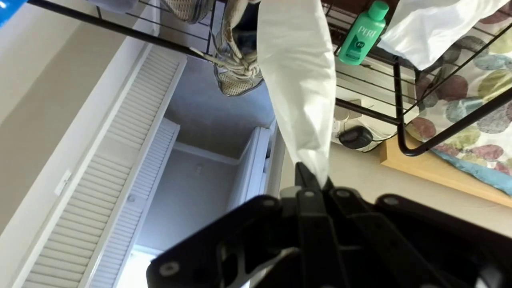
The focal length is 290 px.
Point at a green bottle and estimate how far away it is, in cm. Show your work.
Pixel: (362, 37)
Endpoints: (352, 25), (376, 40)
Size in the image = sqrt((376 - 352)^2 + (40 - 25)^2) = 28 px
Actual size: about 4.2 cm
Distance from the camera = focal length * actual size / size in the image = 290 * 4.2 / 28 = 43.5 cm
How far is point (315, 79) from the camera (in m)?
0.16
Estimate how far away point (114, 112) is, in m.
1.46
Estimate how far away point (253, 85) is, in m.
0.51
